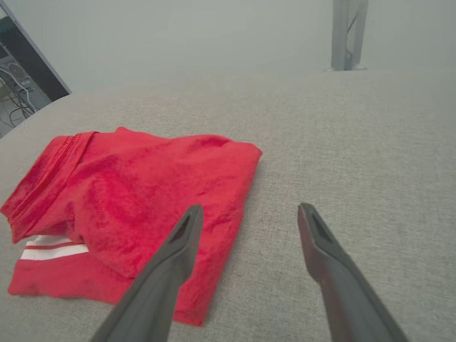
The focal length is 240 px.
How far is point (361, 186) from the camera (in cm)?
19.1
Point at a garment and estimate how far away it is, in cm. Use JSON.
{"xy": [128, 200], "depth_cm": 19.2}
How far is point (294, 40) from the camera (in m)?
0.579
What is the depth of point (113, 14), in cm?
64.4
